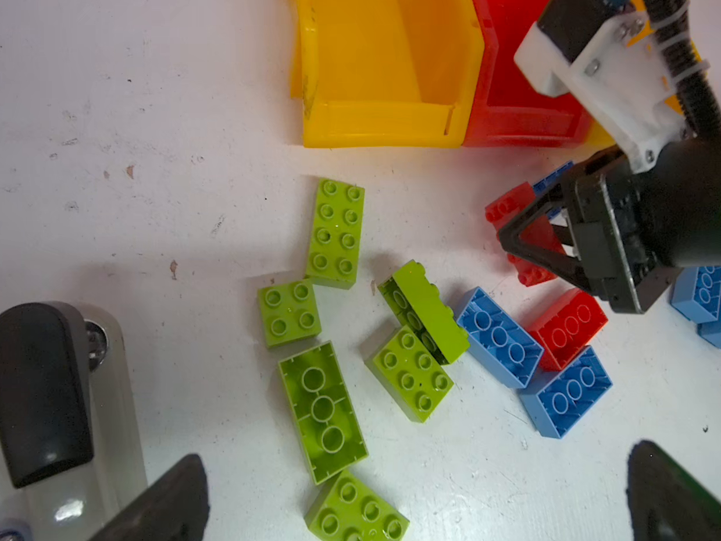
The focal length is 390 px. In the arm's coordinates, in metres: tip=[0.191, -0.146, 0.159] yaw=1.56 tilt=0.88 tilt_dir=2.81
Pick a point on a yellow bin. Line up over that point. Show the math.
Yellow bin: at (387, 60)
Going straight down, the gripper lands at: (304, 442)
Error right in the image ≈ 0.050 m
Error up in the image ≈ 0.273 m
Image right, in the arm's axes = (cos(yaw), sin(yaw)) = (cos(1.56), sin(1.56)) = (0.011, 1.000)
Image up, in the arm's axes = (-sin(yaw), cos(yaw)) = (-1.000, 0.011)
Move = error right · image right + error up · image up = 0.050 · (0.011, 1.000) + 0.273 · (-1.000, 0.011) = (-0.272, 0.053) m
Target = tip + move = (0.191, -0.146) + (-0.272, 0.053) = (-0.081, -0.093) m
Length of the move = √((-0.272)² + 0.053²) = 0.277 m
Lined up already (within 0.02 m)? 0.277 ≥ 0.02, so no
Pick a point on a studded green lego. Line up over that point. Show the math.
Studded green lego: at (410, 295)
Going straight down, the gripper lands at: (304, 442)
Error right in the image ≈ 0.058 m
Error up in the image ≈ 0.079 m
Image right, in the arm's axes = (cos(yaw), sin(yaw)) = (cos(1.56), sin(1.56)) = (0.011, 1.000)
Image up, in the arm's axes = (-sin(yaw), cos(yaw)) = (-1.000, 0.011)
Move = error right · image right + error up · image up = 0.058 · (0.011, 1.000) + 0.079 · (-1.000, 0.011) = (-0.078, 0.059) m
Target = tip + move = (0.191, -0.146) + (-0.078, 0.059) = (0.113, -0.087) m
Length of the move = √((-0.078)² + 0.059²) = 0.098 m
Lined up already (within 0.02 m)? 0.098 ≥ 0.02, so no
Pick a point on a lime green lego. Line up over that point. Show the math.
Lime green lego: at (352, 520)
Going straight down, the gripper lands at: (304, 442)
Error right in the image ≈ 0.028 m
Error up in the image ≈ -0.037 m
Image right, in the arm's axes = (cos(yaw), sin(yaw)) = (cos(1.56), sin(1.56)) = (0.011, 1.000)
Image up, in the arm's axes = (-sin(yaw), cos(yaw)) = (-1.000, 0.011)
Move = error right · image right + error up · image up = 0.028 · (0.011, 1.000) + (-0.037) · (-1.000, 0.011) = (0.037, 0.028) m
Target = tip + move = (0.191, -0.146) + (0.037, 0.028) = (0.228, -0.118) m
Length of the move = √(0.037² + 0.028²) = 0.046 m
Lined up already (within 0.02 m)? 0.046 ≥ 0.02, so no
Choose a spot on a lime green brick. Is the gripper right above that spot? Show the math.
Lime green brick: at (336, 227)
Going straight down, the gripper lands at: (304, 442)
Error right in the image ≈ 0.012 m
Error up in the image ≈ 0.119 m
Image right, in the arm's axes = (cos(yaw), sin(yaw)) = (cos(1.56), sin(1.56)) = (0.011, 1.000)
Image up, in the arm's axes = (-sin(yaw), cos(yaw)) = (-1.000, 0.011)
Move = error right · image right + error up · image up = 0.012 · (0.011, 1.000) + 0.119 · (-1.000, 0.011) = (-0.119, 0.013) m
Target = tip + move = (0.191, -0.146) + (-0.119, 0.013) = (0.072, -0.133) m
Length of the move = √((-0.119)² + 0.013²) = 0.120 m
Lined up (within 0.02 m)? 0.120 ≥ 0.02, so no
